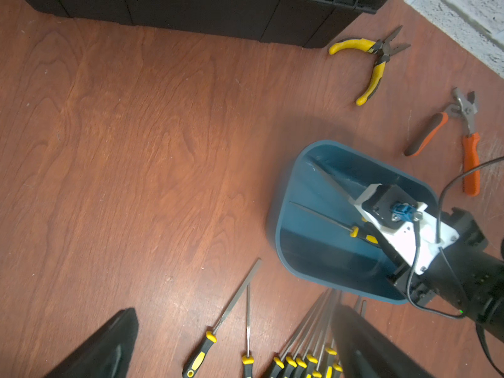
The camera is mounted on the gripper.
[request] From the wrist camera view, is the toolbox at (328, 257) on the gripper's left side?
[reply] no
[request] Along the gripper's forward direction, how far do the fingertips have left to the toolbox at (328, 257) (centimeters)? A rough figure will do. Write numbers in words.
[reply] twenty centimetres
